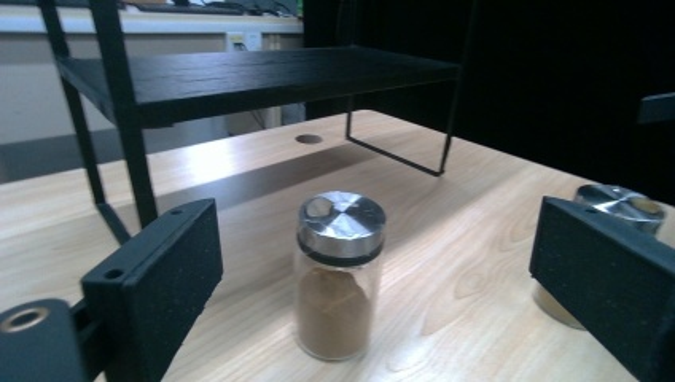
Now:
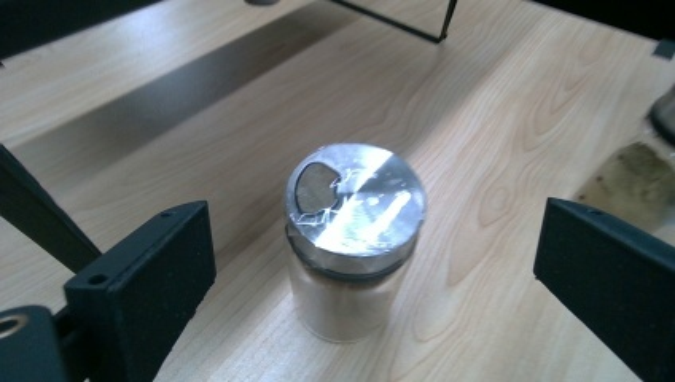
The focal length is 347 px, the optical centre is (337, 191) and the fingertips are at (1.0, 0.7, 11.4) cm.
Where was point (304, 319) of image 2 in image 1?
[299, 336]
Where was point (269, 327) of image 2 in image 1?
[272, 341]
